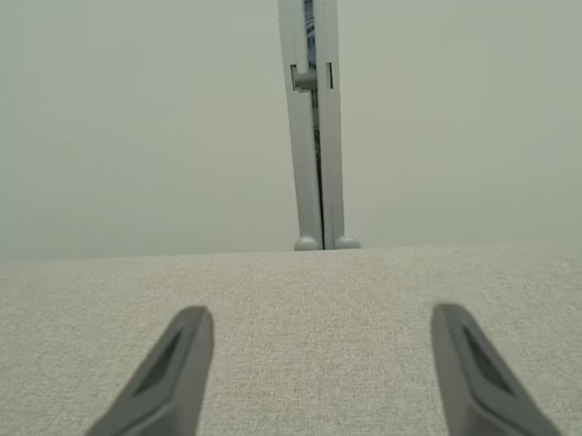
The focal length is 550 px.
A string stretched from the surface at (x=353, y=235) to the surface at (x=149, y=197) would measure 13.2 inches.
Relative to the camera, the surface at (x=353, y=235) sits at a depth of 35.3 inches.
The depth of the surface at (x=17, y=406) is 13.1 inches.
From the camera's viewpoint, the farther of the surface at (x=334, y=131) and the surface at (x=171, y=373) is the surface at (x=334, y=131).
